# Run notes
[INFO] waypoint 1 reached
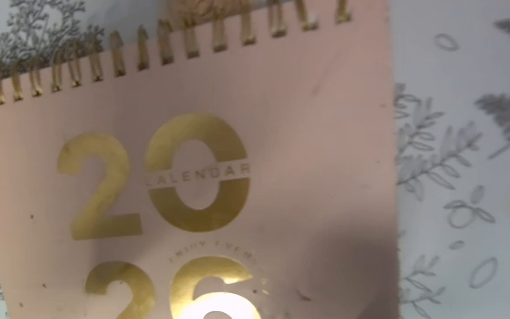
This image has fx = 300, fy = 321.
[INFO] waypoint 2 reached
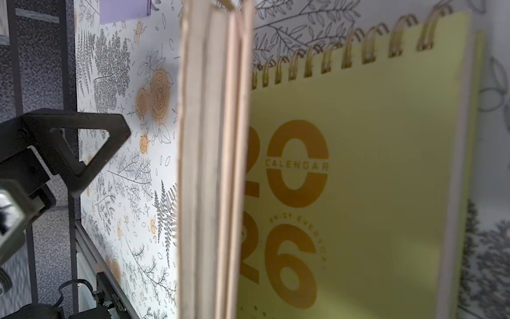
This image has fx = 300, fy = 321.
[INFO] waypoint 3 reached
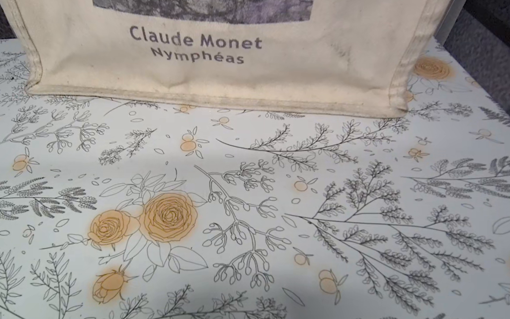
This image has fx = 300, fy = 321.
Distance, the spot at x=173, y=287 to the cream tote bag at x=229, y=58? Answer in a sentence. Between the spot at x=173, y=287 and the cream tote bag at x=229, y=58, the distance is 18.5 centimeters.
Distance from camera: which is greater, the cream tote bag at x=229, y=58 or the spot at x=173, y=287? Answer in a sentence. Measured from the camera, the farther of the cream tote bag at x=229, y=58 and the spot at x=173, y=287 is the cream tote bag at x=229, y=58.
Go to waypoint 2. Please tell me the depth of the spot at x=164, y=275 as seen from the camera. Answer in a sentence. The spot at x=164, y=275 lies at roughly 27.0 centimeters from the camera.
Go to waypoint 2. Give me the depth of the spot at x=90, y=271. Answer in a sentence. The spot at x=90, y=271 lies at roughly 50.8 centimeters from the camera.
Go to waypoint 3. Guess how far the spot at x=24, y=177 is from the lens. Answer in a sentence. The spot at x=24, y=177 has a depth from the camera of 20.4 centimeters.
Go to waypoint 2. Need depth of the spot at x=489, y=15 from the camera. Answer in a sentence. Looking through the camera, the spot at x=489, y=15 is about 10.6 centimeters away.
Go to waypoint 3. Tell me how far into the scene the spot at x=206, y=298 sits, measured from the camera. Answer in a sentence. From the lens, the spot at x=206, y=298 is about 16.1 centimeters away.
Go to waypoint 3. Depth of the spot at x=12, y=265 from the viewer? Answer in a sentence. From the lens, the spot at x=12, y=265 is about 15.8 centimeters away.
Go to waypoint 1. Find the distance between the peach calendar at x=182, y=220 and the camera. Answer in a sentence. The depth of the peach calendar at x=182, y=220 is 9.4 centimeters.
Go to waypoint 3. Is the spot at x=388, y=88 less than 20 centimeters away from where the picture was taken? No
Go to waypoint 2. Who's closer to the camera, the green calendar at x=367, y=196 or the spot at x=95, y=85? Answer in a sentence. Between the green calendar at x=367, y=196 and the spot at x=95, y=85, the lens is nearest to the green calendar at x=367, y=196.
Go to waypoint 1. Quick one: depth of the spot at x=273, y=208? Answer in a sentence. The camera depth at the spot at x=273, y=208 is 9.2 centimeters.
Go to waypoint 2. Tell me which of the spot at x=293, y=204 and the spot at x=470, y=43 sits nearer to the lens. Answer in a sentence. When the spot at x=293, y=204 and the spot at x=470, y=43 are compared by distance to the camera, the closer is the spot at x=470, y=43.
